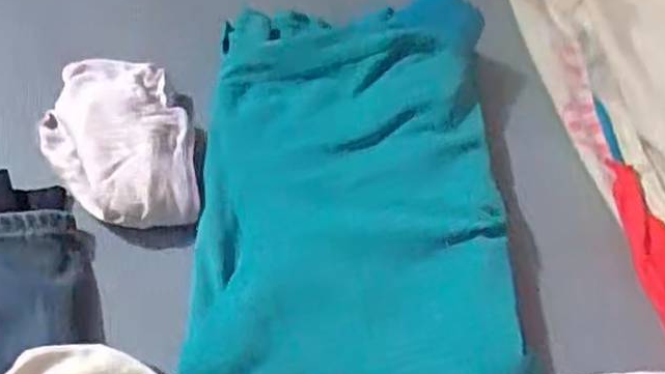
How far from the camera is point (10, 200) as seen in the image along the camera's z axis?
0.523m

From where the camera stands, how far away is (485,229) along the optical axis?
553 millimetres

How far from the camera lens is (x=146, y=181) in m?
0.528

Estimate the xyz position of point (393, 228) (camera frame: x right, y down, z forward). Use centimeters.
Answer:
(4.2, 2.9, 55.6)

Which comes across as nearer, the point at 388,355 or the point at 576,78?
the point at 388,355

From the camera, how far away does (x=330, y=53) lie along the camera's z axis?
626 mm

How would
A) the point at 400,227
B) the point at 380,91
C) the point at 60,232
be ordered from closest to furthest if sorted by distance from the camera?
the point at 60,232, the point at 400,227, the point at 380,91

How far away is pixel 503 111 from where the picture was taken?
67.2cm

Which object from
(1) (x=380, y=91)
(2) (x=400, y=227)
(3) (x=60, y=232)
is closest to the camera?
(3) (x=60, y=232)

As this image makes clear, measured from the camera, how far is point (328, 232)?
0.548 metres

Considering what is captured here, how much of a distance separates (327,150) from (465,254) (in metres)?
0.123

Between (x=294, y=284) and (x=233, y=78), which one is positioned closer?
(x=294, y=284)

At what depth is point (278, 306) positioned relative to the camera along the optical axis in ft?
1.698

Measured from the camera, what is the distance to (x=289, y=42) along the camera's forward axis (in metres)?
0.634

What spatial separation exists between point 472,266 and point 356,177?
10.1cm

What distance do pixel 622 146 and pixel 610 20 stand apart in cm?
11.3

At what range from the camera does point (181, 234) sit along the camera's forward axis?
55.2cm

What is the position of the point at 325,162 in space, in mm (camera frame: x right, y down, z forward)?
(-6, -18, 578)

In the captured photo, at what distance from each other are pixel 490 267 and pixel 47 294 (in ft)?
0.938

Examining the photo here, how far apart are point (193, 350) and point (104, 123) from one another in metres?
0.176

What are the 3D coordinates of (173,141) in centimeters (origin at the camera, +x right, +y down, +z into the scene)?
(-11.3, -3.2, 55.9)

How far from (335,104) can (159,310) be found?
205mm

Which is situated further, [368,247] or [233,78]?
[233,78]
